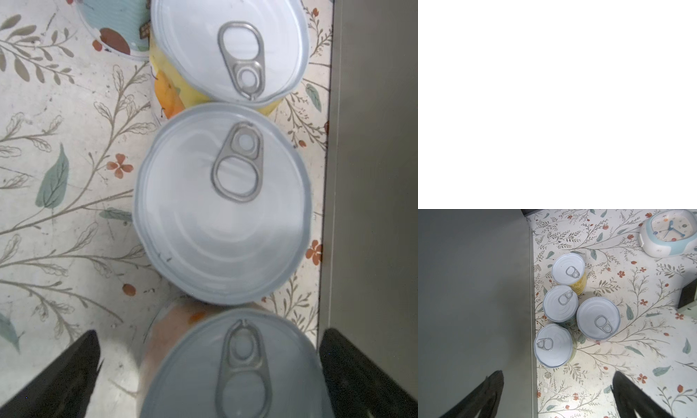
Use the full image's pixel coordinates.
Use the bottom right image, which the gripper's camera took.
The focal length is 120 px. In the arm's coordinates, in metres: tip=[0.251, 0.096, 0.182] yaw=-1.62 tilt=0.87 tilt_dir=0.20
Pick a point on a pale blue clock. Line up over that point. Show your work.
Pale blue clock: pixel (670, 232)
Going straight down, the gripper lands at: (579, 366)
Error right in the picture ≈ 0.213 m
Error up in the picture ≈ 0.247 m
Picture right, in the arm's axes = (cos(yaw), sin(yaw)) = (cos(-1.62), sin(-1.62)) = (-0.049, -0.999)
Picture up, in the arm's axes = (-sin(yaw), cos(yaw)) = (0.999, -0.049)
Move = error right · picture right + error up · picture up = 0.213 · (-0.049, -0.999) + 0.247 · (0.999, -0.049) = (0.236, -0.225) m
Goal = tip + move = (0.251, 0.096) + (0.236, -0.225) = (0.487, -0.129) m
Distance to move = √(0.236² + (-0.225)²) = 0.326 m
Lined up already (within 0.02 m)? 0.326 ≥ 0.02, so no
